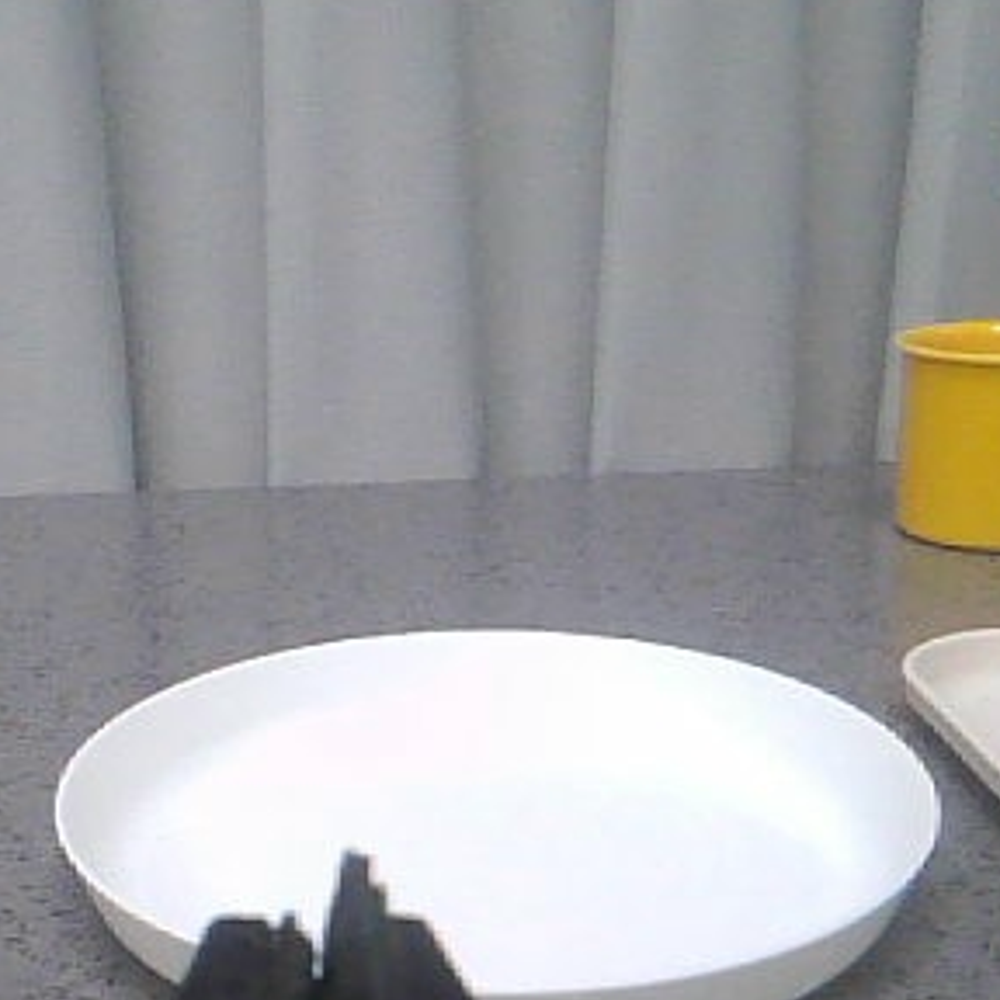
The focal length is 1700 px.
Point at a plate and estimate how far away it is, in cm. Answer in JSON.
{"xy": [498, 821], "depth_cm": 39.4}
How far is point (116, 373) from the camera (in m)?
0.707
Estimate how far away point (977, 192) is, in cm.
67.3
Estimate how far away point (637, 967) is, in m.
0.328
